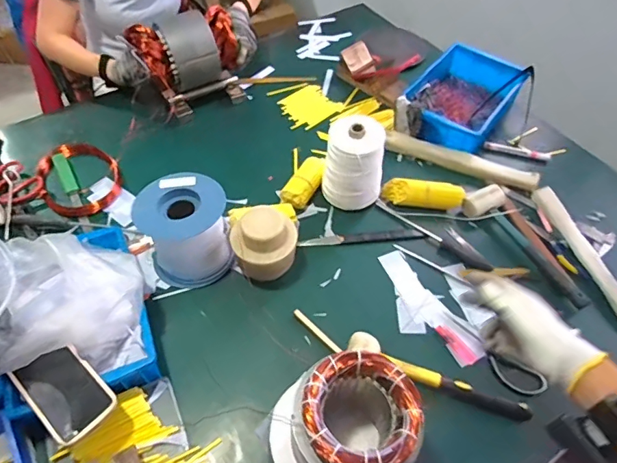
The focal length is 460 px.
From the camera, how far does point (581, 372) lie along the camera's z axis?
480 millimetres

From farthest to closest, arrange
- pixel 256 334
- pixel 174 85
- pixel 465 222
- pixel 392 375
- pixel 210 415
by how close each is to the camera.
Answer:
1. pixel 174 85
2. pixel 465 222
3. pixel 256 334
4. pixel 210 415
5. pixel 392 375

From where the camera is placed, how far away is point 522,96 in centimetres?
113.2

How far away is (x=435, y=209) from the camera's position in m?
0.963

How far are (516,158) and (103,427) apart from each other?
3.166ft

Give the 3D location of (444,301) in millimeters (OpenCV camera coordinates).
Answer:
(244, 126, 826)

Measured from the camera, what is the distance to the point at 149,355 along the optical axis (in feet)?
2.201

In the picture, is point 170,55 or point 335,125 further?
point 170,55

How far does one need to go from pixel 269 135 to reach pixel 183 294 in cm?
47.4

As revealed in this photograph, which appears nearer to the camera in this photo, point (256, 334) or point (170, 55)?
point (256, 334)

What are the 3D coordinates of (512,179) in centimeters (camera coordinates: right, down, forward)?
(43.9, -11.3, 99.4)

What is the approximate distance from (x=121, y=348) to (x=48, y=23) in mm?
871

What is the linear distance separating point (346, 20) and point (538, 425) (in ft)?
3.943

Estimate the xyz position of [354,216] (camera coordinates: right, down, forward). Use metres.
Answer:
(0.094, -0.030, 0.944)

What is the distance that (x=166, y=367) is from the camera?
2.436ft

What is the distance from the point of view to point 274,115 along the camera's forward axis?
1.148 m

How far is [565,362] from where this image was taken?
501mm

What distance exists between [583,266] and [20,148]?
126.7 cm

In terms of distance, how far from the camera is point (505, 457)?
712 millimetres

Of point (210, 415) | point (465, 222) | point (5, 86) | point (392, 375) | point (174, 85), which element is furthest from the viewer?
point (5, 86)

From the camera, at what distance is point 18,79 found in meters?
2.362

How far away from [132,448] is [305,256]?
16.68 inches

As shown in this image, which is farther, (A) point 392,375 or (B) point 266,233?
(B) point 266,233
